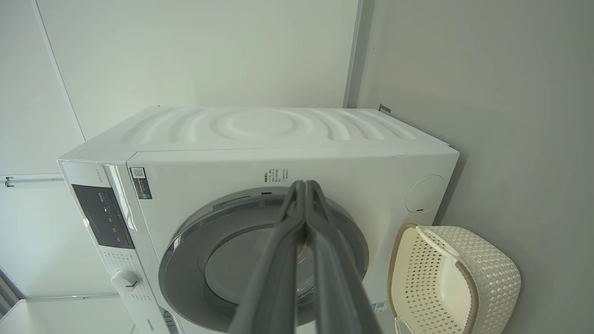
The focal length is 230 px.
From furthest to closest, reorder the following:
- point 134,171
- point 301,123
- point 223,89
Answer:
point 223,89 → point 301,123 → point 134,171

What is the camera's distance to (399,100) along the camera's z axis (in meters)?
0.795

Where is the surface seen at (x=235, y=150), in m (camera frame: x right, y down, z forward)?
(-0.124, -0.068, 0.460)

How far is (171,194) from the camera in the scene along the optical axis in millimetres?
444

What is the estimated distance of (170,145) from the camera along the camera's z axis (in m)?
0.476

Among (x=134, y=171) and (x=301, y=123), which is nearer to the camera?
(x=134, y=171)

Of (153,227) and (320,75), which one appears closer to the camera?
(153,227)

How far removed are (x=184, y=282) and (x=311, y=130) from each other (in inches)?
18.47

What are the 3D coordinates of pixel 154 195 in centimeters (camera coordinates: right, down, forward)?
(-28.2, 2.3, 44.4)

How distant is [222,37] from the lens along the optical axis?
2.662 feet

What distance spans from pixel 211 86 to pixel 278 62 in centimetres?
27.4

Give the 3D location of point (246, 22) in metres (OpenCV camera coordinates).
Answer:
(-0.179, -0.583, 0.799)

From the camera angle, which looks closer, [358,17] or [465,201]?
[465,201]

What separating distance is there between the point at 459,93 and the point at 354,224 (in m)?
0.418

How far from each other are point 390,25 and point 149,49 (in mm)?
909

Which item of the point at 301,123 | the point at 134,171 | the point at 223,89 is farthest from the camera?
the point at 223,89

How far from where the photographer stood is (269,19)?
804 millimetres

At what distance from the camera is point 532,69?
14.72 inches

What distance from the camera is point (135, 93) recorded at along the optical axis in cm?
85.1

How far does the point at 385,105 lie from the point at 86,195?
3.156 feet

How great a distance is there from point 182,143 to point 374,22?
0.850 m

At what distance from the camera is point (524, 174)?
39.2cm

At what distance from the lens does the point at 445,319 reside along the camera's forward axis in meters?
0.554
